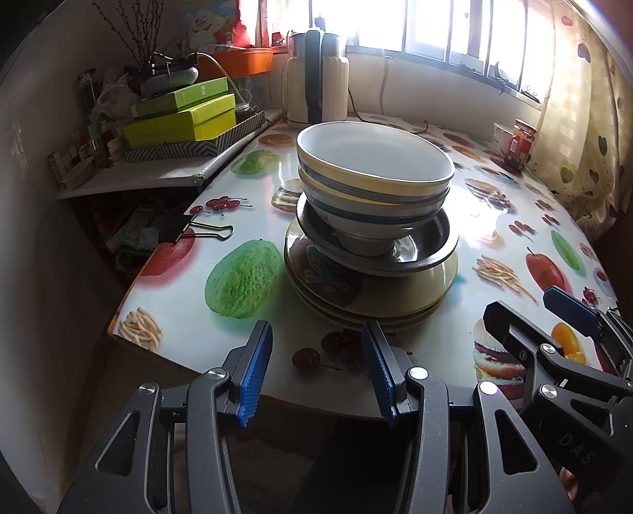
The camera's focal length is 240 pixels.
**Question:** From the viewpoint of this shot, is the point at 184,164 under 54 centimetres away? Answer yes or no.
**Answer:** Yes.

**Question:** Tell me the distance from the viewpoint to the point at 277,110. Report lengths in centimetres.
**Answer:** It's about 64.8 centimetres away.

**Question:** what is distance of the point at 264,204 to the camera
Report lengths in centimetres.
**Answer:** 29.0 centimetres or so.

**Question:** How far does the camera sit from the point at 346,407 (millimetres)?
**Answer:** Looks like 143 millimetres.

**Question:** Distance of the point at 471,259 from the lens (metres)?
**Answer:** Roughly 0.227 metres from the viewpoint.

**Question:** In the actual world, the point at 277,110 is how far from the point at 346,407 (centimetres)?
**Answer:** Just about 78.4 centimetres.

